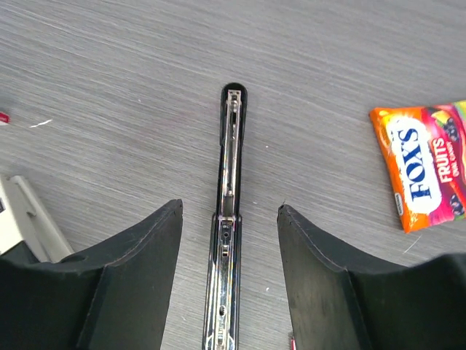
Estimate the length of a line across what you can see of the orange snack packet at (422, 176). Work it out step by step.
Real size ≈ 12.7 cm
Endpoints: (417, 106), (427, 227)
Size in pixels = √((427 − 417)² + (227 − 106)²) = 121 px
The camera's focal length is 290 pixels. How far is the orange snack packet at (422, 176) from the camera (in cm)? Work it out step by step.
Depth = focal length × real size ÷ size in pixels = 290 × 12.7 ÷ 121 = 30.4 cm
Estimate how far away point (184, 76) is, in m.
0.330
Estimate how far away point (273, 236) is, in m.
0.306
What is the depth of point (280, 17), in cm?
34.4
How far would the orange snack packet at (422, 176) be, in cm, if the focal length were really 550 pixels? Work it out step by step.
Depth = focal length × real size ÷ size in pixels = 550 × 12.7 ÷ 121 = 57.7 cm
